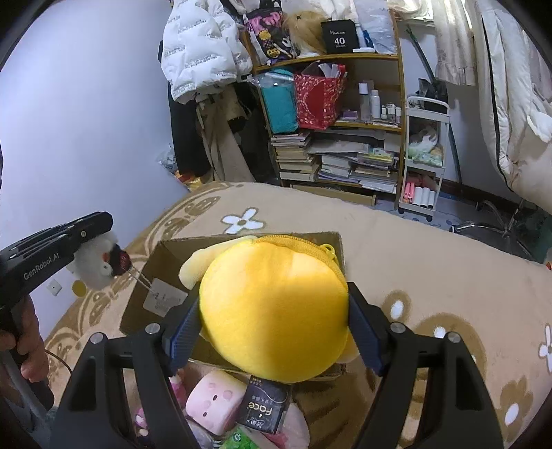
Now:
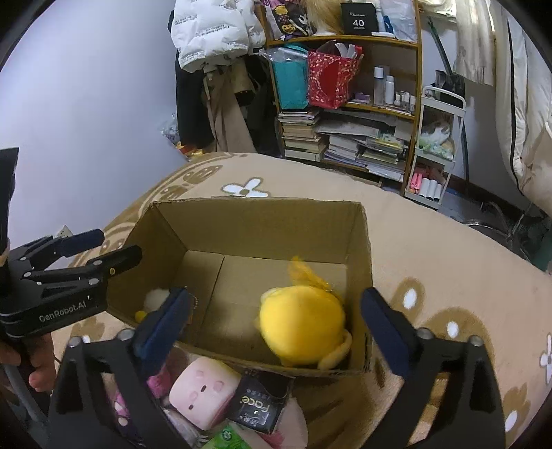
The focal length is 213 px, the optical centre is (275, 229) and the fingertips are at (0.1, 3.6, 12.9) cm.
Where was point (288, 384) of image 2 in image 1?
[288, 390]
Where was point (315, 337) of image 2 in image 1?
[307, 345]
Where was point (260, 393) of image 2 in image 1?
[263, 398]
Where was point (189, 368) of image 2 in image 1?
[201, 381]
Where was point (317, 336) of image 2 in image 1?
[309, 343]
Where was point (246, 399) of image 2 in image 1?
[251, 405]
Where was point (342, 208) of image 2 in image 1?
[322, 238]
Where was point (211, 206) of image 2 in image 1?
[212, 242]
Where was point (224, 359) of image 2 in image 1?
[232, 370]
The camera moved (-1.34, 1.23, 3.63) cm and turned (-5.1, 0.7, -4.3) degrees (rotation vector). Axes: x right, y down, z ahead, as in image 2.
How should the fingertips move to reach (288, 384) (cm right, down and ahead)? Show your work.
Match in image 1: (288, 390)
Lens distortion: too large to triangulate
Estimated depth ≈ 15.5 cm
Right of the camera ≈ 1.2 cm
Down from the camera ≈ 14.0 cm
From the fingertips = (right, down, depth) - fingertips = (1.2, 14.0, 15.5) - (0.1, 3.6, 12.9) = (1.1, 10.4, 2.6) cm
Is that point where the fingertips would close? no
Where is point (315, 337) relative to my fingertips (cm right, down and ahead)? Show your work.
Match in image 1: (307, 345)
Lens distortion: too large to triangulate
Estimated depth ≈ 16.6 cm
Right of the camera ≈ 3.5 cm
Down from the camera ≈ 9.4 cm
From the fingertips = (right, down, depth) - fingertips = (3.5, 9.4, 16.6) - (0.1, 3.6, 12.9) = (3.4, 5.8, 3.7) cm
Is that point where the fingertips would close? no
